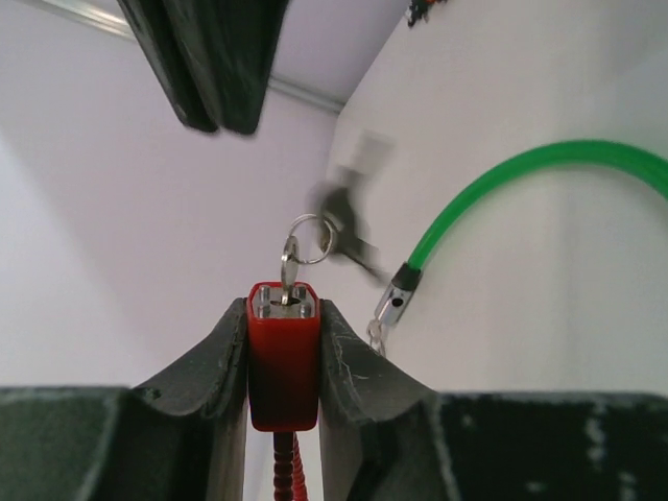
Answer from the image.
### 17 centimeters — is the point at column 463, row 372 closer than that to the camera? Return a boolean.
False

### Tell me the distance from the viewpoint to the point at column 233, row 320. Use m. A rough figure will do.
0.11 meters.

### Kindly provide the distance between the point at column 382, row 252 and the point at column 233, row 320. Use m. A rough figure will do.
0.39 meters.

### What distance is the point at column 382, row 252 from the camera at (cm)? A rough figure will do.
50 centimeters.

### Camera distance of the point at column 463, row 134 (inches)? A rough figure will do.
16 inches.

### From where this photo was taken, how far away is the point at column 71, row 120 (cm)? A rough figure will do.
74 centimeters.

